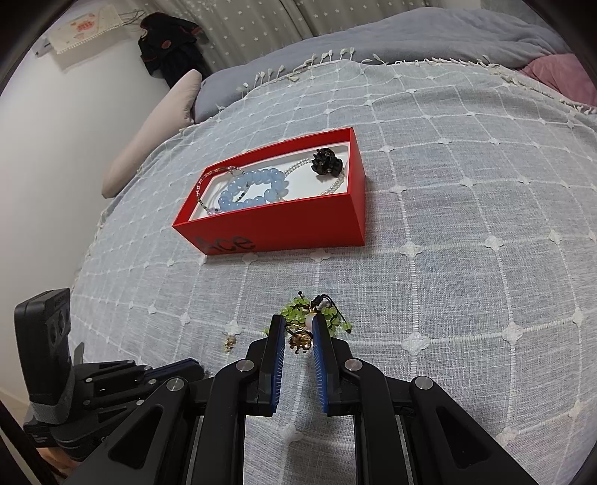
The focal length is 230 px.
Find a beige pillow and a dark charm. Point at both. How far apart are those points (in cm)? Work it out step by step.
Beige pillow: pixel (171, 115), depth ≈ 63.4 cm
Dark charm: pixel (326, 164), depth ≈ 17.7 cm
Offset across the image ≈ 69.4 cm
Depth offset = 63.4 - 17.7 = 45.7 cm
Distance = √(offset across the image² + depth offset²) = √(69.4² + 45.7²) = 83.1 cm
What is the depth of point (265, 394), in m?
0.066
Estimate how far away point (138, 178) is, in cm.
62.9
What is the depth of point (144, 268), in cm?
31.0
